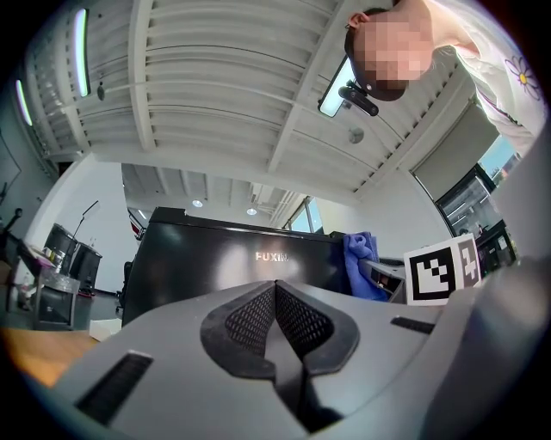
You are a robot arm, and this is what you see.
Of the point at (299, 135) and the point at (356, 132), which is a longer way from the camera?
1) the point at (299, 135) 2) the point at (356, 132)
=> 1) the point at (299, 135)
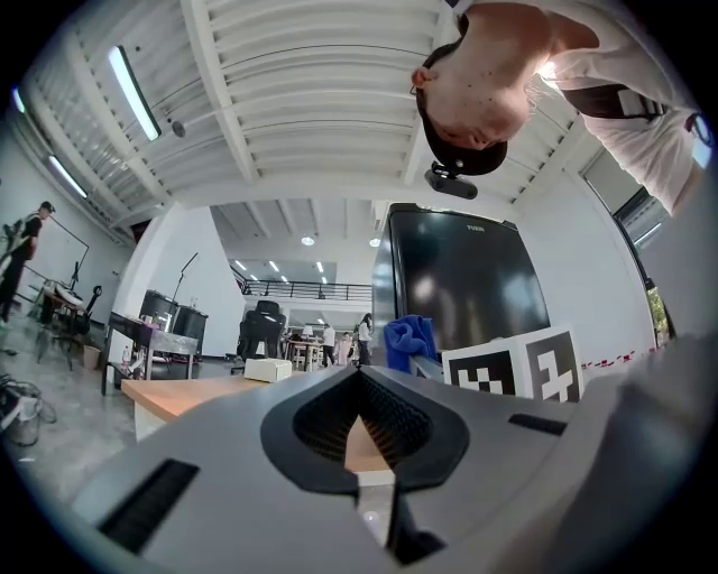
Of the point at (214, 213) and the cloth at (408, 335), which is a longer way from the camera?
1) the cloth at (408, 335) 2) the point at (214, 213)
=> 2) the point at (214, 213)
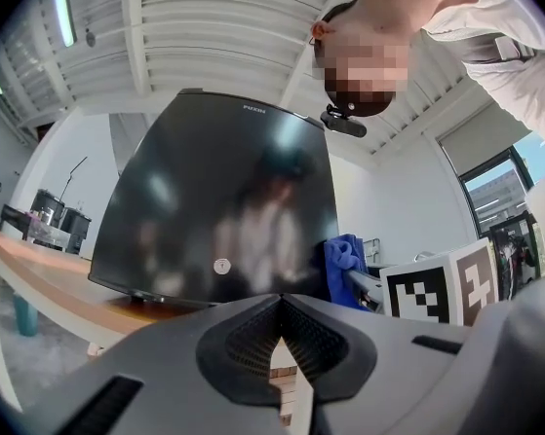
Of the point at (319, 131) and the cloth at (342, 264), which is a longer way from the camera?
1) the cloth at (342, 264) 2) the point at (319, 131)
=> 2) the point at (319, 131)
